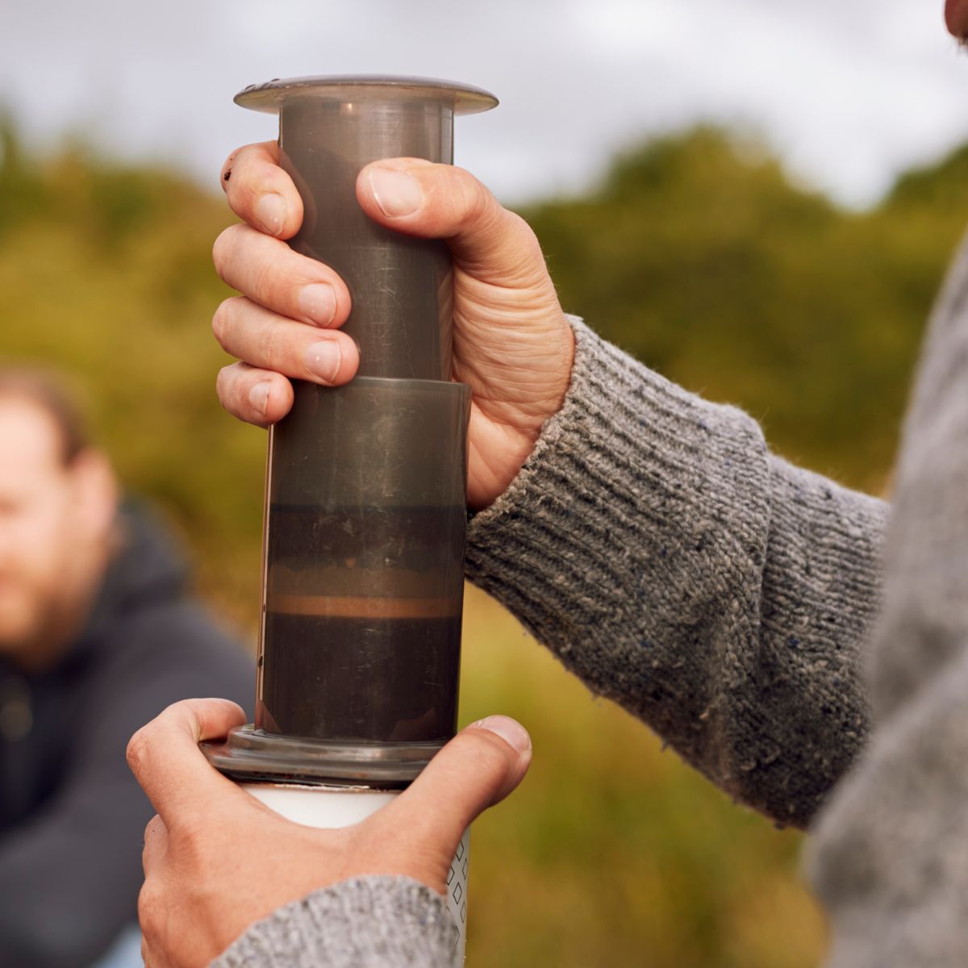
Q1. The point at (x=298, y=223) is further than the point at (x=936, y=448) by how much in inches?
A1. 7.4 inches behind.

Q2. Say the depth of the plastic rim at (x=365, y=91). Give it in inches.
A2. 26.0 inches from the camera.

Q3. How far does the point at (x=626, y=487) lie from the point of view of this shot in inches?
A3. About 29.7 inches.

Q4. Measure how far the point at (x=298, y=531) and the plastic rim at (x=365, y=91) are from each other. Give it in inches.
A4. 5.8 inches

Q5. How far away does the point at (x=298, y=531) sit from the point where this was shot in inches?
A5. 26.2 inches, roughly.

